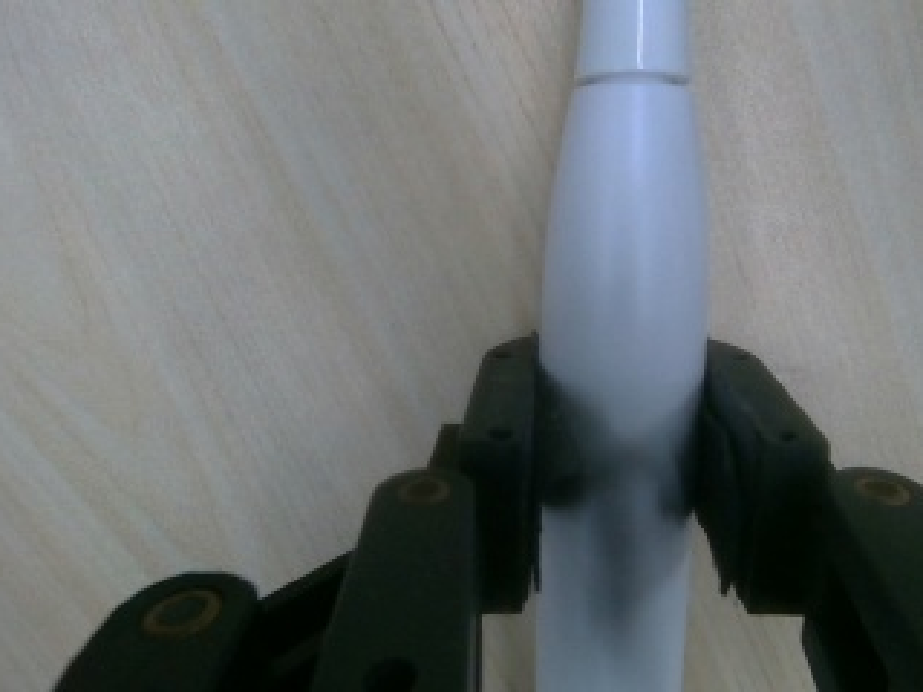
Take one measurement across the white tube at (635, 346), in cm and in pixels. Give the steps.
True size ≈ 2.2 cm
Opposite edges: (540, 346), (702, 346)
Size in pixels = 702 - 540 = 162 px
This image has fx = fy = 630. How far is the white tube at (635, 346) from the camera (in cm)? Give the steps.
Distance from the camera = focal length · true size / size in pixels = 630 · 2.2 / 162 = 8.6 cm
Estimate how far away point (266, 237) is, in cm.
10.5
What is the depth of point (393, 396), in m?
0.113
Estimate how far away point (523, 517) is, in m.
0.072
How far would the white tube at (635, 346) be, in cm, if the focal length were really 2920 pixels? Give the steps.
Distance from the camera = focal length · true size / size in pixels = 2920 · 2.2 / 162 = 39.7 cm
